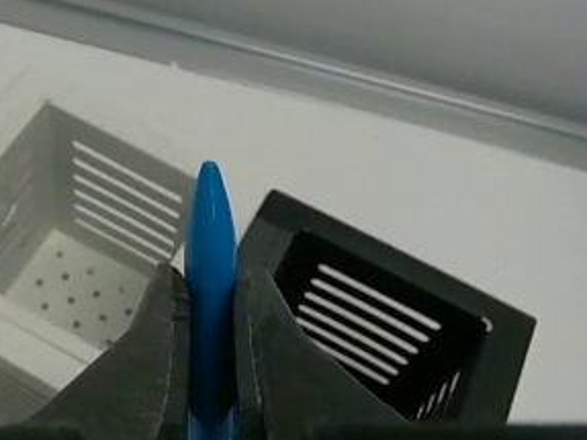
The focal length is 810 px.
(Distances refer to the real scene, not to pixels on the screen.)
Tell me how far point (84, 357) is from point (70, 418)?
7.05 inches

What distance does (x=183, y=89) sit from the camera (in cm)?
47.2

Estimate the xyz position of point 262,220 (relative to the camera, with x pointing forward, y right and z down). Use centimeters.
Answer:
(29.2, -1.1, 0.0)

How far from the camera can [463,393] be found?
0.937 feet

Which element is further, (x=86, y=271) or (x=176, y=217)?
(x=86, y=271)

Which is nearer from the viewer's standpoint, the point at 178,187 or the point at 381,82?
the point at 178,187

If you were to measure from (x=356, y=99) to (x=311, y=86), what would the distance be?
0.030 metres

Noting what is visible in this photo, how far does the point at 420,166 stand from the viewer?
48.4cm

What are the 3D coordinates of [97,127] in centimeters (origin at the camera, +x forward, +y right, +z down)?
(29.5, -7.3, -3.4)

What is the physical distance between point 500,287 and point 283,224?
20.0 centimetres

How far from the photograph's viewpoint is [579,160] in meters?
0.531

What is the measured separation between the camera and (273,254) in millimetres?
286

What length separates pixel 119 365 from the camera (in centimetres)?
9.7

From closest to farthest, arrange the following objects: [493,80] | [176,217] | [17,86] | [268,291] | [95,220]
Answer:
[268,291] → [17,86] → [176,217] → [95,220] → [493,80]

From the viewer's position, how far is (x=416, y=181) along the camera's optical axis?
1.565 feet

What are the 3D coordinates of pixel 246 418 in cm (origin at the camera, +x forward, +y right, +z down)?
(8.3, -0.5, 2.0)

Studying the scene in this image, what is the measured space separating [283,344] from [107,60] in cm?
40.0

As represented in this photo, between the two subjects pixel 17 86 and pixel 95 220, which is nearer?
pixel 17 86

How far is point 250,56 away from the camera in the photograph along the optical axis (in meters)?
0.522

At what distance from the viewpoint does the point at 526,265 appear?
0.464 meters

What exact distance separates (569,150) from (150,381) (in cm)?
48.9

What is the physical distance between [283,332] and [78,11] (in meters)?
0.447

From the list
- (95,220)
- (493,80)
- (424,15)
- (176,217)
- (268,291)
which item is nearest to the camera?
(268,291)
